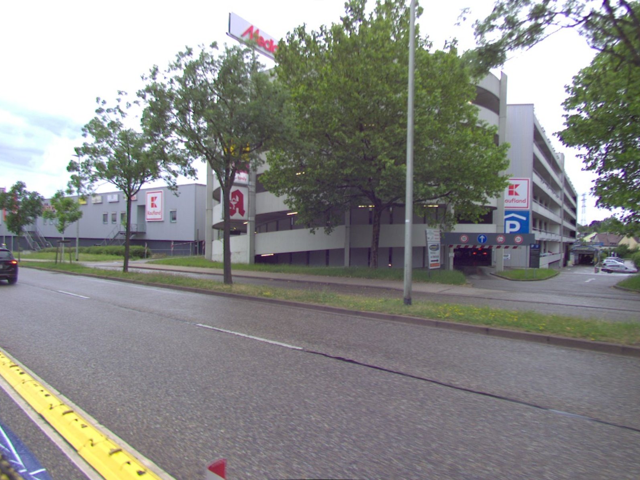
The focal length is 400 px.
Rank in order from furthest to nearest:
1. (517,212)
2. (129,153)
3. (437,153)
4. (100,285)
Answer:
(517,212) → (437,153) → (129,153) → (100,285)

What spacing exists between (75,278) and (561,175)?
72.0m

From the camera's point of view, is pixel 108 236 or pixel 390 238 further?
pixel 108 236

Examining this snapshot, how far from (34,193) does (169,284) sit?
79.5 feet

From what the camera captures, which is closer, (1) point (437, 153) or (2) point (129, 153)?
(2) point (129, 153)

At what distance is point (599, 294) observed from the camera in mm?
13622

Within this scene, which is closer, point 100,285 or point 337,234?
point 100,285

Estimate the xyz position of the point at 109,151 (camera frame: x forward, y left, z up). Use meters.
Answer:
(18.58, 9.79, 3.98)

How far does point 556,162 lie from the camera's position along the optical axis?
59328 mm

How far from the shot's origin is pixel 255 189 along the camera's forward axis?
29.1 metres

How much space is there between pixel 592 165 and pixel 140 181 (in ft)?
71.9

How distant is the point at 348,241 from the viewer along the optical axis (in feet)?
86.0

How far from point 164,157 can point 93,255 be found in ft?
129

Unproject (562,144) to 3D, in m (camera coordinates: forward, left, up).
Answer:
(16.99, -10.36, 3.95)

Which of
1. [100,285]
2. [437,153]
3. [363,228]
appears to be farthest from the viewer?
[363,228]

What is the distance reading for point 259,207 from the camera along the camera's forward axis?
28964 millimetres

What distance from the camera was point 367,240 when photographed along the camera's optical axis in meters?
26.7

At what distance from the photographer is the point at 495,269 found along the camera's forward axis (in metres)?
37.3

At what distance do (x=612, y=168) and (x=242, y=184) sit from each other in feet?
69.4

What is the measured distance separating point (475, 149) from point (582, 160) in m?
5.99

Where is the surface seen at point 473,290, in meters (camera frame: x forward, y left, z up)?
(15.10, -5.79, -1.85)

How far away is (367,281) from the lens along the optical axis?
734 inches

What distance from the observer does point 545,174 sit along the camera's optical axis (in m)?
53.0
